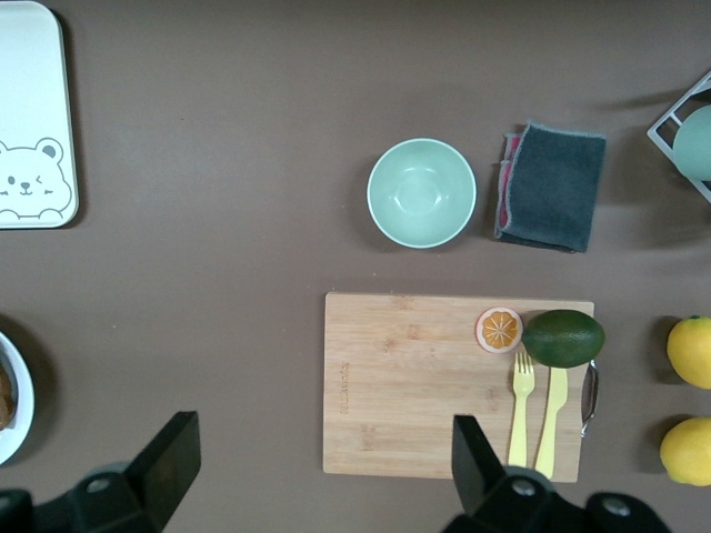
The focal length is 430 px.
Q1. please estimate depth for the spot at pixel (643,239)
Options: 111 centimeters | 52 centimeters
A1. 52 centimeters

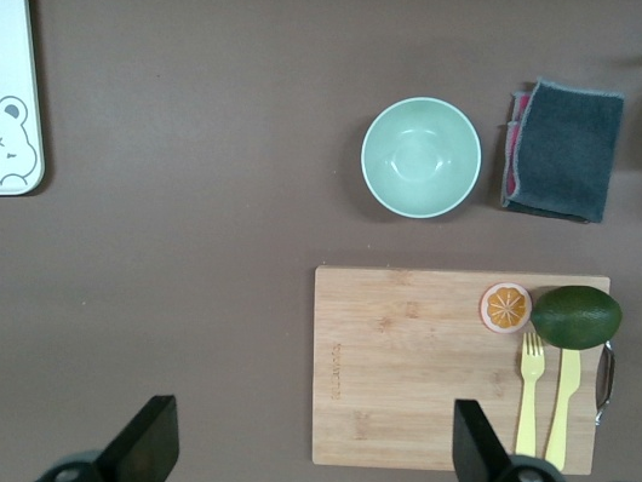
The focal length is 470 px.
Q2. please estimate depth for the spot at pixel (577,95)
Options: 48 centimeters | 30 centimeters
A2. 48 centimeters

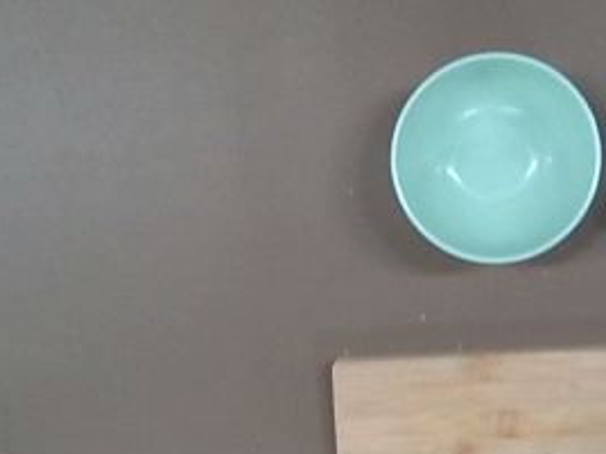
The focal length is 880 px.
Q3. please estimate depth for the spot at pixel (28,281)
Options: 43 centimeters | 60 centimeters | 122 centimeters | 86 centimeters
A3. 60 centimeters

